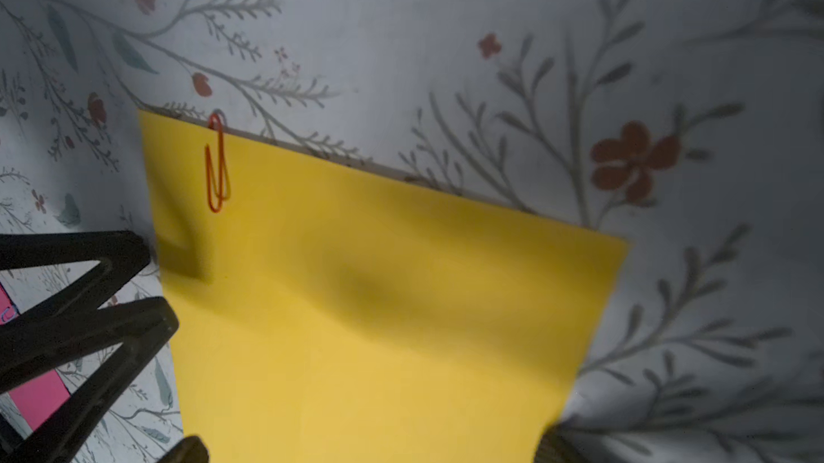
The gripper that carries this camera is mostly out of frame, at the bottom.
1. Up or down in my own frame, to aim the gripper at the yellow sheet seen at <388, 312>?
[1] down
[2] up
2
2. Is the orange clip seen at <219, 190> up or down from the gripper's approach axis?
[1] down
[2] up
2
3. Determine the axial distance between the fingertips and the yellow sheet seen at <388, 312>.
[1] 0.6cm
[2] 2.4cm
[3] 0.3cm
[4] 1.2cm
2
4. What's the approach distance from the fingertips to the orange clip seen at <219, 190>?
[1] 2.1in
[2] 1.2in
1
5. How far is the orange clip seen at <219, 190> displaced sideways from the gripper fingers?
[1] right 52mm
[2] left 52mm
2
